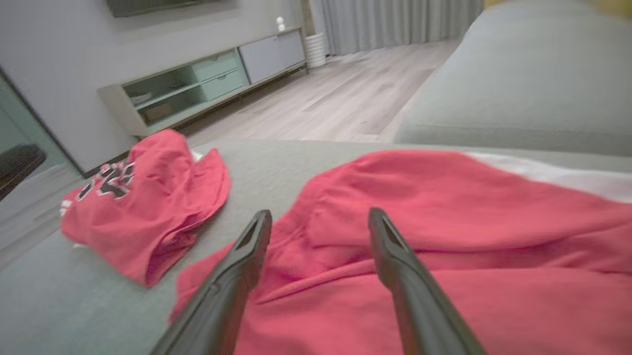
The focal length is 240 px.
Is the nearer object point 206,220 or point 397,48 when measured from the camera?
point 206,220

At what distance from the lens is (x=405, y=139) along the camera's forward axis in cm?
49.0

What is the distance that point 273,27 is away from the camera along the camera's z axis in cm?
269.2

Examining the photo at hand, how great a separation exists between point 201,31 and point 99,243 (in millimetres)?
2495

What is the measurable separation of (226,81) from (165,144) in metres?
1.970

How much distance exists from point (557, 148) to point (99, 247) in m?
0.600

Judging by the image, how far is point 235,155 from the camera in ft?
1.370

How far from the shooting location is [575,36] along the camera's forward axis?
1.948ft

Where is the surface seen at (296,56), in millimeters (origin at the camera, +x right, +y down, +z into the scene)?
(-211, -1512, 2609)

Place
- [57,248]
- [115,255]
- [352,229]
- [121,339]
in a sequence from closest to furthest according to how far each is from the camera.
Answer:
[352,229], [121,339], [115,255], [57,248]

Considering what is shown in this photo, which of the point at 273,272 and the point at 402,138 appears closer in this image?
the point at 273,272

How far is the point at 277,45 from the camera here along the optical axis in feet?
7.700

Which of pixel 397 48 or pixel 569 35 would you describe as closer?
pixel 569 35

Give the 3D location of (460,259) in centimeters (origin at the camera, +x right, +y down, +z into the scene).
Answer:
(8.5, 3.7, 14.2)

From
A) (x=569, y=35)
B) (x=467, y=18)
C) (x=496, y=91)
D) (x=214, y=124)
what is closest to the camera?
(x=496, y=91)

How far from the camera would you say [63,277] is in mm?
265

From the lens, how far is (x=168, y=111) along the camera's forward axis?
75.43 inches

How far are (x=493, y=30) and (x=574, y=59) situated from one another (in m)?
0.551

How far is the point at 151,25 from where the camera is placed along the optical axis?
1762mm

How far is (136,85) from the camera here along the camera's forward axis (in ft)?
5.561

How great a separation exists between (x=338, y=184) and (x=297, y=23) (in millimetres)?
3471

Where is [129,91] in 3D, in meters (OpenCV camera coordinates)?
(-1.309, -0.736, 1.662)

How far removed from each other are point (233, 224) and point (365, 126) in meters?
1.190
